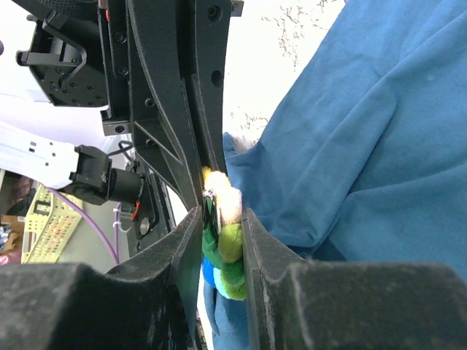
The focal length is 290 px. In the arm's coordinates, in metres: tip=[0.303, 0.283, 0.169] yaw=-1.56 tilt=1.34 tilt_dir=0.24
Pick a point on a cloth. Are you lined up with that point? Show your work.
Cloth: pixel (352, 175)
Where the gripper would land if lowered straight down: (224, 214)
Gap right in the image ≈ 0.020 m
Gap up in the image ≈ 0.054 m
Image right, in the arm's axes = (cos(yaw), sin(yaw)) = (cos(-1.56), sin(-1.56)) = (0.011, -1.000)
Image up, in the arm's axes = (-sin(yaw), cos(yaw)) = (1.000, 0.011)
Move = gap right × image right + gap up × image up = 0.020 × (0.011, -1.000) + 0.054 × (1.000, 0.011) = (0.054, -0.019) m
Goal = tip + move = (0.303, 0.283) + (0.054, -0.019) = (0.357, 0.264) m
Distance to move = √(0.054² + (-0.019)²) = 0.057 m
Lined up (within 0.02 m)? 0.057 ≥ 0.02, so no
